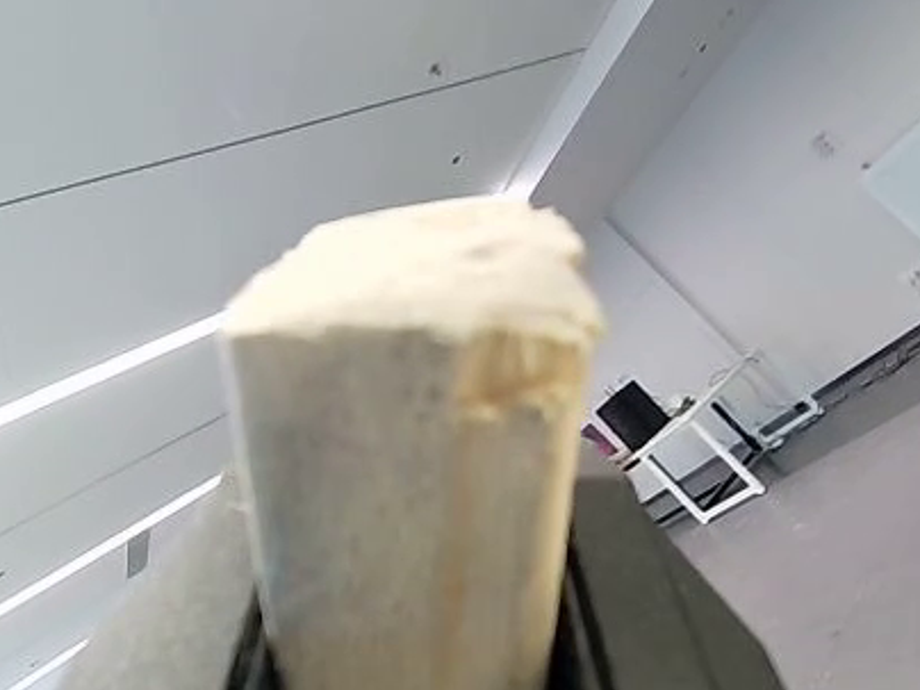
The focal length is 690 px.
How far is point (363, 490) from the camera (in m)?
0.06
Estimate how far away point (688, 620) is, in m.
0.06
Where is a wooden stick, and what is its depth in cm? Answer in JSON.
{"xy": [406, 356], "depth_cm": 5.3}
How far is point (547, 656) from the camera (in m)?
0.06
